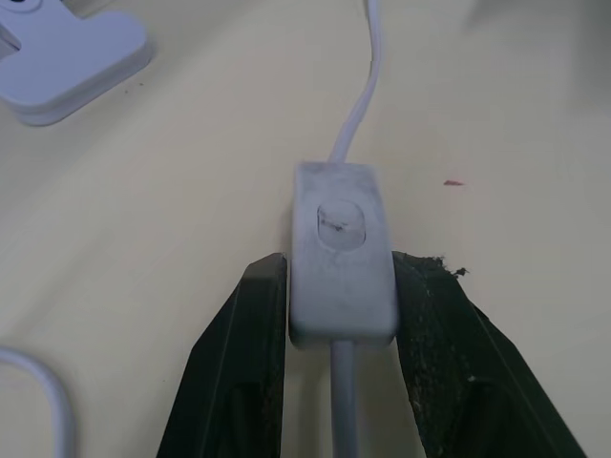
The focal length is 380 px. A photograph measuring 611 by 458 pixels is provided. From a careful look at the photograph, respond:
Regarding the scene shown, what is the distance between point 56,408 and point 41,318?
0.103 feet

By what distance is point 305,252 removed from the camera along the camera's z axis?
0.303 feet

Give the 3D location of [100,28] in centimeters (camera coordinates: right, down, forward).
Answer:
(-10.0, -9.9, 18.1)

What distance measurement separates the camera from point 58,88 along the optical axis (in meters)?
0.166

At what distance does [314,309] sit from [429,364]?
0.027m

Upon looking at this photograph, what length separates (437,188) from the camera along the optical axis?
14.2 centimetres

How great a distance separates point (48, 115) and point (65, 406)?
131 millimetres

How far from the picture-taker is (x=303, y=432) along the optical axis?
0.084 meters

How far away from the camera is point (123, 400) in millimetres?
106

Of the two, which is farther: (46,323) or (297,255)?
(46,323)

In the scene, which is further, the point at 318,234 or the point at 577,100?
the point at 577,100

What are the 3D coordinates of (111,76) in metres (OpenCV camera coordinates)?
(-0.094, -0.075, 0.181)

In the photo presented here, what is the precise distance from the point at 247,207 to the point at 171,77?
101 mm

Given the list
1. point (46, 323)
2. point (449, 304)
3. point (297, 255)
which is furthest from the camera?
point (46, 323)

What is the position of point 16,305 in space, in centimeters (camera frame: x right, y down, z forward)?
(-9.6, 2.5, 12.3)

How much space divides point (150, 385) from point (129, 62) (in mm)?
155

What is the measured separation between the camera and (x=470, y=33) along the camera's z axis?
0.206 meters

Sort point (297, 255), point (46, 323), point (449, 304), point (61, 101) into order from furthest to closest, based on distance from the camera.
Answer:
point (61, 101)
point (46, 323)
point (297, 255)
point (449, 304)

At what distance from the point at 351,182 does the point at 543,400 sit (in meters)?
0.070

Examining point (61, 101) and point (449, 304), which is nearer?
point (449, 304)

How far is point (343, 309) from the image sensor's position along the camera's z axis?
8.5cm

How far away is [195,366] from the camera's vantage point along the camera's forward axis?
66 millimetres

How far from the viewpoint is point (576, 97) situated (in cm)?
17.6
